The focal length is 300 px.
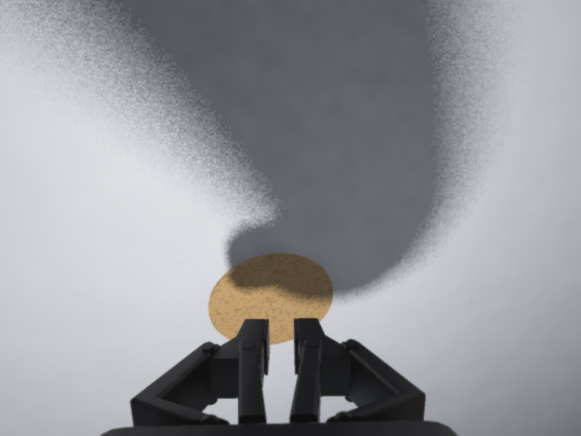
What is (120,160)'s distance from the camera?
0.535 feet

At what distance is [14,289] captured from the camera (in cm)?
19.2

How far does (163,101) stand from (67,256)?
0.381 feet

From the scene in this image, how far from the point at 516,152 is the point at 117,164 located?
258 millimetres

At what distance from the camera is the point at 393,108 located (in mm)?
178

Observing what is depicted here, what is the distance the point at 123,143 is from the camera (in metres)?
0.16

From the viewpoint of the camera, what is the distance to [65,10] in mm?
127

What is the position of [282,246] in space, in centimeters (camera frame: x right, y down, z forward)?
(-0.6, 2.0, 21.7)

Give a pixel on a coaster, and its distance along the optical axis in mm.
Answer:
[270, 294], 234 mm

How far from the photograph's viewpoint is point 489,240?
257 mm

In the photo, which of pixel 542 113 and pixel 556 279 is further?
pixel 556 279

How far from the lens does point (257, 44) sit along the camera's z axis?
147 millimetres

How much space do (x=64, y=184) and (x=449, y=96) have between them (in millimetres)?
225

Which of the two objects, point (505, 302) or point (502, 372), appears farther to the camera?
point (502, 372)

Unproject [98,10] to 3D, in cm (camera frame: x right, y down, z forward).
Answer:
(-8.2, -8.8, 12.9)

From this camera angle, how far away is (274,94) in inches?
6.34

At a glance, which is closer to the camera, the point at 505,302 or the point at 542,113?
the point at 542,113

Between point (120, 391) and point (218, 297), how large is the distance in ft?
0.46
